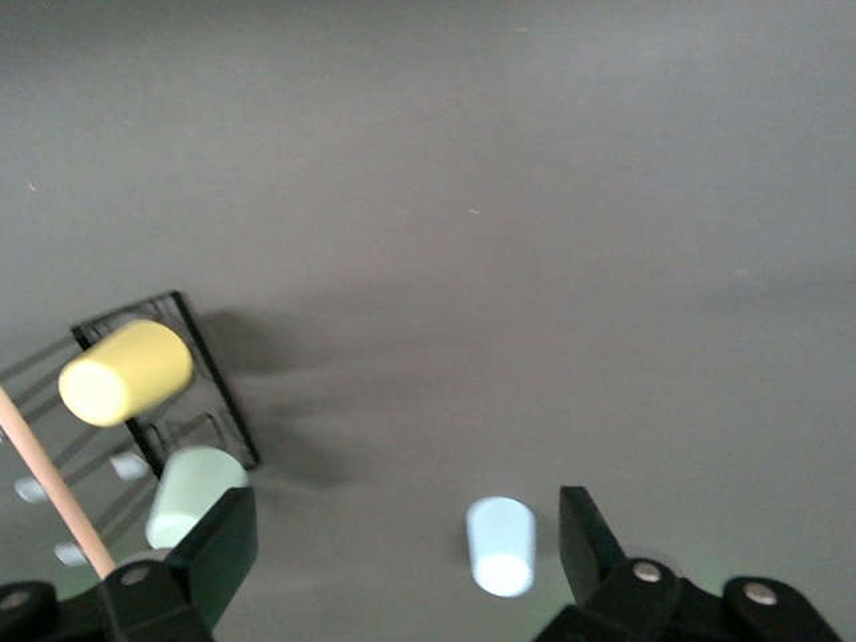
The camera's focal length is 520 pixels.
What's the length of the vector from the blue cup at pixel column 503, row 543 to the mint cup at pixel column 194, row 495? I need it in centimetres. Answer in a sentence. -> The distance of the blue cup at pixel column 503, row 543 from the mint cup at pixel column 194, row 495 is about 31.7 cm.
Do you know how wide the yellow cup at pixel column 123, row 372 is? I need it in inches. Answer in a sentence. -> Side to side, the width of the yellow cup at pixel column 123, row 372 is about 2.9 in.
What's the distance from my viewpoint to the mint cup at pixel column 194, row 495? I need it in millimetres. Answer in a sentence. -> From where the picture was taken, the mint cup at pixel column 194, row 495 is about 476 mm away.
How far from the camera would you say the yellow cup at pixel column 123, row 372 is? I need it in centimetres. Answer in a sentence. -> The yellow cup at pixel column 123, row 372 is at a depth of 43.8 cm.
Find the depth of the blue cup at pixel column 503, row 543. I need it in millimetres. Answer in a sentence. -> The range from the camera to the blue cup at pixel column 503, row 543 is 555 mm.
